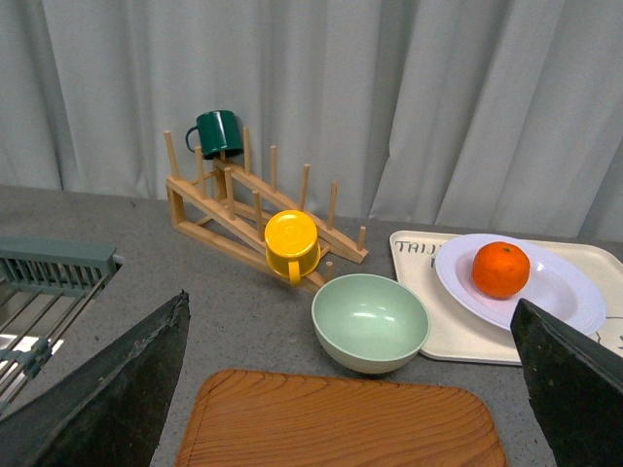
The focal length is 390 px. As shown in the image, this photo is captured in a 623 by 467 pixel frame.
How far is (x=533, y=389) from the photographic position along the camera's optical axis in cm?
9.0

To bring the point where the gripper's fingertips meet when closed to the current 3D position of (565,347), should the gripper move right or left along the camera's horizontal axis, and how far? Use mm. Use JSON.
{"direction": "right", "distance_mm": 42}

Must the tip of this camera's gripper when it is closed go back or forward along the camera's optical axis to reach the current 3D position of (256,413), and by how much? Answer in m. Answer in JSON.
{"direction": "forward", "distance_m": 0.282}

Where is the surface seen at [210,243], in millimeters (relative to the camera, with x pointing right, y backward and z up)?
(-164, -636, -7)

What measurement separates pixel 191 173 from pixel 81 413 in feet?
2.33

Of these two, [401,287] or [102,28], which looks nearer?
[401,287]

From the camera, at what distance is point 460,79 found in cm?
60.7

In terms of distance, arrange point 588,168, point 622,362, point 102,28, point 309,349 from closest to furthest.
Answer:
point 622,362 < point 309,349 < point 102,28 < point 588,168

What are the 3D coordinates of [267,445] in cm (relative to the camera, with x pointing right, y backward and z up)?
(-4.1, -35.9, -19.1)

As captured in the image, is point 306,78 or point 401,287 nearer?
point 401,287

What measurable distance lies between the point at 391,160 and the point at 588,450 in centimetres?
61.6

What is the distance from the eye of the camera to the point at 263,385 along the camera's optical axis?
0.41m

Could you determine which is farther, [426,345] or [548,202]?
[548,202]

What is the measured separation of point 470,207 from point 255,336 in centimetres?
46.2

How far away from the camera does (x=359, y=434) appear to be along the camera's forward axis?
1.225ft

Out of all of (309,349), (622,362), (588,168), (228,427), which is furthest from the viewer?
(588,168)

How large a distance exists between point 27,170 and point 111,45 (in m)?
0.32

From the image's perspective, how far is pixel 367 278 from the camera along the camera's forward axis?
0.50 metres

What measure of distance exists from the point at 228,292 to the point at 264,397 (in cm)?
18.7

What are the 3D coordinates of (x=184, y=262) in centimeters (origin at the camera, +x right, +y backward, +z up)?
(-19.6, -60.2, -3.6)

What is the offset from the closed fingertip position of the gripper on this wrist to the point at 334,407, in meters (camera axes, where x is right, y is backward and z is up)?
(0.014, -0.293, -0.153)

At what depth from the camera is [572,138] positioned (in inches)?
24.87

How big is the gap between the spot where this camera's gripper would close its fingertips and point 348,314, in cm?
40.7

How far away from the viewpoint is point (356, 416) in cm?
38.8

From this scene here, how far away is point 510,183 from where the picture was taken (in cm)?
68.8

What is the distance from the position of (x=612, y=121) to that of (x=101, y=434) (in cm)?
78.2

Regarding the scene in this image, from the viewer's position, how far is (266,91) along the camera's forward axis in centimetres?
64.5
